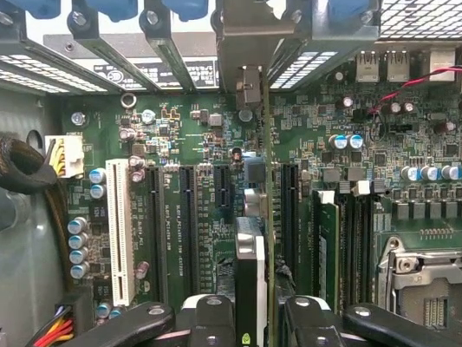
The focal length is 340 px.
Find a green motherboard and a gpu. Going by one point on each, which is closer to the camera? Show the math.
Green motherboard: pixel (191, 130), depth ≈ 20.7 cm
Gpu: pixel (251, 282), depth ≈ 12.8 cm
Compare the depths: 12.8 < 20.7
Closer: gpu
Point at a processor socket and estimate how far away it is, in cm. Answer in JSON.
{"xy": [435, 282], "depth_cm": 21.7}
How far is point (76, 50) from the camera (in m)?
0.203
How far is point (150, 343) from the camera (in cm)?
9.0
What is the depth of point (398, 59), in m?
0.192
